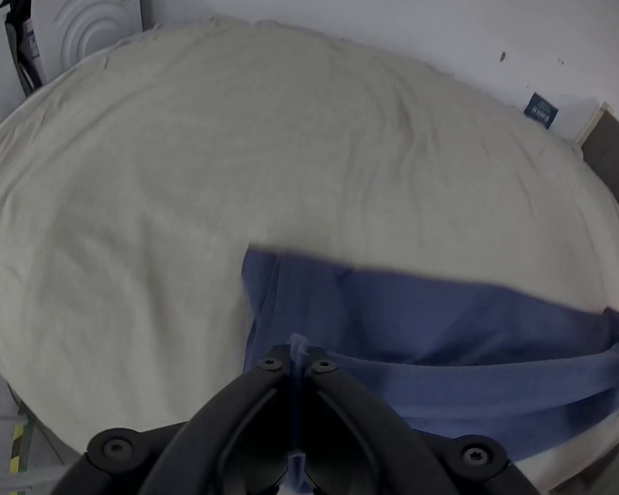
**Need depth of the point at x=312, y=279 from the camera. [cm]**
18

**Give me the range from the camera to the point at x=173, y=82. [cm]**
32

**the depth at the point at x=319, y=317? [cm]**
17

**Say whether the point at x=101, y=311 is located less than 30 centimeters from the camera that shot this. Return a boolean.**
true

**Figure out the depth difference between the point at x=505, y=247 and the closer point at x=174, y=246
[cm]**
6

